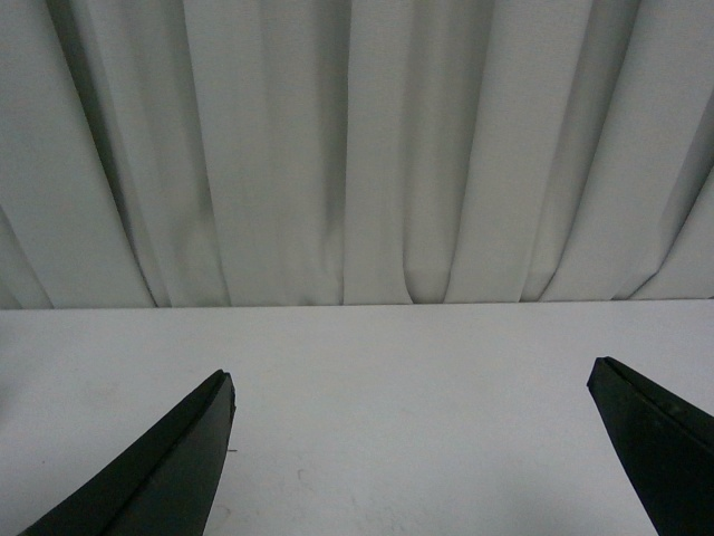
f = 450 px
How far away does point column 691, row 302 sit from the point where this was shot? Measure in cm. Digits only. 57.0
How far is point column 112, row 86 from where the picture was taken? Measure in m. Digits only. 0.409
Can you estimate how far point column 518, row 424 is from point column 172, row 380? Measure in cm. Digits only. 35.0
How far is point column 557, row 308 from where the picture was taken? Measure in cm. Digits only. 56.3
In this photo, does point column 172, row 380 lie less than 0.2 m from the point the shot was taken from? no
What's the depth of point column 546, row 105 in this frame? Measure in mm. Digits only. 402
